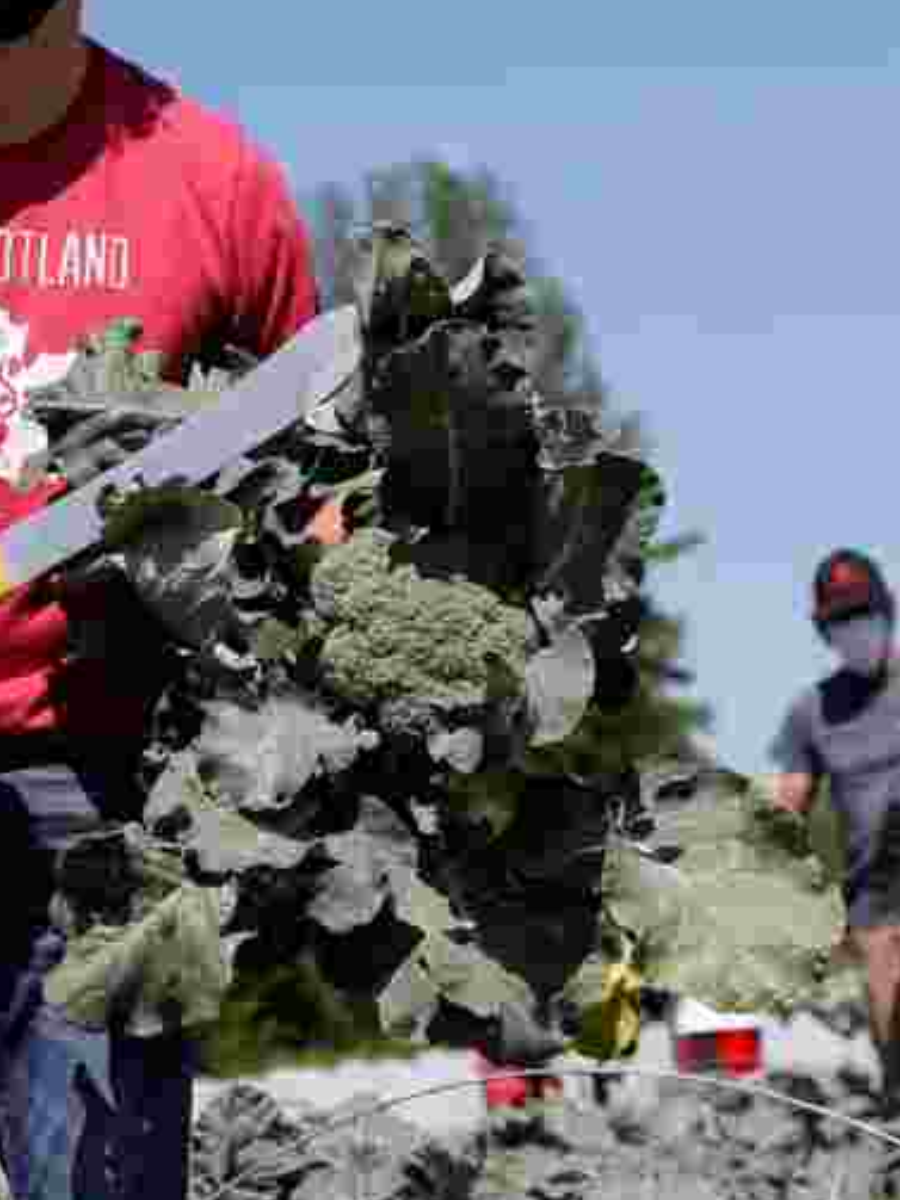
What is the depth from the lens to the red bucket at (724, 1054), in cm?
871.1
